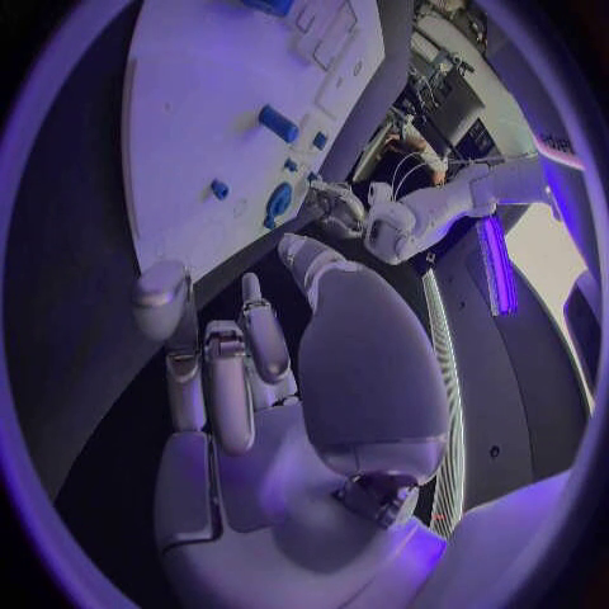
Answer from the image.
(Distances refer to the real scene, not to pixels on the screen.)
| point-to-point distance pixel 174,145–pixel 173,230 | 6.7 centimetres |
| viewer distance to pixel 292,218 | 46.6 centimetres |
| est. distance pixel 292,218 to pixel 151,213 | 40.9 centimetres |
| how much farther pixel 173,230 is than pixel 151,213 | 3.3 centimetres |
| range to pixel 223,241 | 23.0 centimetres |
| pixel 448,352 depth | 130.1 centimetres |
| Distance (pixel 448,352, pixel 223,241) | 198.3 centimetres |
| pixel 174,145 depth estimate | 7.7 centimetres |
